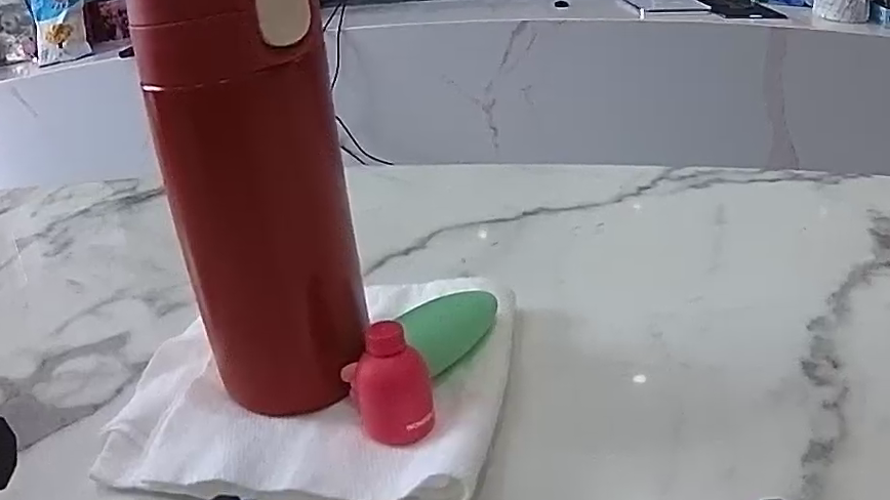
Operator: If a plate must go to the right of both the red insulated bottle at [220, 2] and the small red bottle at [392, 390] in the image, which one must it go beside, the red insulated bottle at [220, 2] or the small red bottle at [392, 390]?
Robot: The small red bottle
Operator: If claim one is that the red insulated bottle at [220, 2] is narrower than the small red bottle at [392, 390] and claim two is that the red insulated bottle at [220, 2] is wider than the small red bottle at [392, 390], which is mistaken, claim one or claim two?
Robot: Claim one
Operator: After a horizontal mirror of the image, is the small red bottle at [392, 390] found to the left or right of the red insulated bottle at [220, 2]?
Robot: Left
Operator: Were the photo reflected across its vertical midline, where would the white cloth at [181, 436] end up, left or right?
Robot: Right
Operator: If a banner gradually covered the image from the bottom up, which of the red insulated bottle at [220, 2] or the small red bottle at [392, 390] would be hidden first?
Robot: The small red bottle
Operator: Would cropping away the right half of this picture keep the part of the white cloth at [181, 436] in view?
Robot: Yes
